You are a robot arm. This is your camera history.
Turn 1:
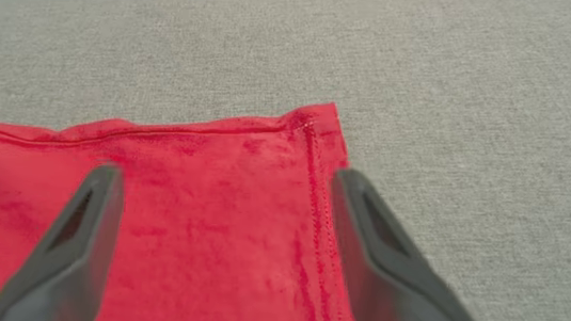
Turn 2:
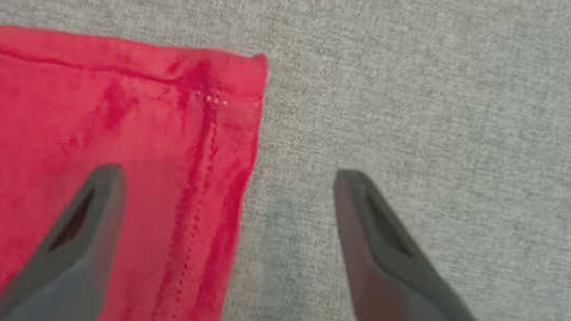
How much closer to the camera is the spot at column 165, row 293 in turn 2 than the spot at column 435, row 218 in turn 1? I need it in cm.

7.7 cm.

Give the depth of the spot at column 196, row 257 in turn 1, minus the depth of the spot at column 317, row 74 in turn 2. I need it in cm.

3.9 cm.

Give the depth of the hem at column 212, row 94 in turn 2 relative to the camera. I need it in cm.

14.4 cm.

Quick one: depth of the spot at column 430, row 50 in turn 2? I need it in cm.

16.6 cm.

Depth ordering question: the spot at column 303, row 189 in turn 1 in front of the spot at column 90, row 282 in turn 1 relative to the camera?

No.

